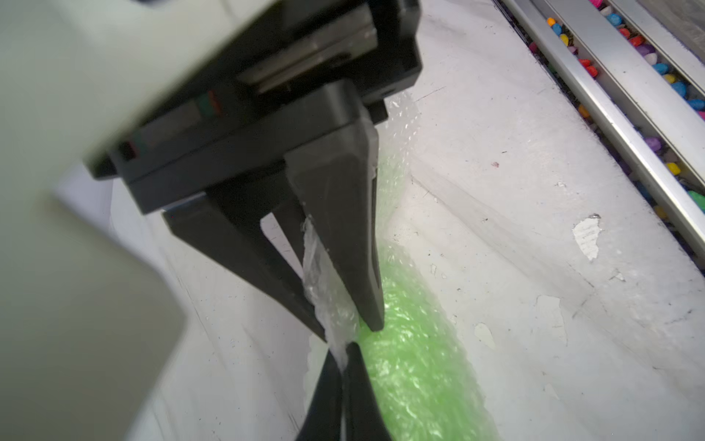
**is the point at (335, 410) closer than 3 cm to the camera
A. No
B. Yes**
A.

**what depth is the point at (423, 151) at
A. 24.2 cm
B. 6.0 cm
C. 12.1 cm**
A.

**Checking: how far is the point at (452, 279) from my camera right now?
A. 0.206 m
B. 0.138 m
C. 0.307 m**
A.

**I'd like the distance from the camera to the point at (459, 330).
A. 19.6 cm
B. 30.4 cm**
A.

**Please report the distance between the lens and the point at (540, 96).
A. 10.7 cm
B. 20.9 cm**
B.

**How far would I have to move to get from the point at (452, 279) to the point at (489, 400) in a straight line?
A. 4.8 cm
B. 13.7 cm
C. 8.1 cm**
C.

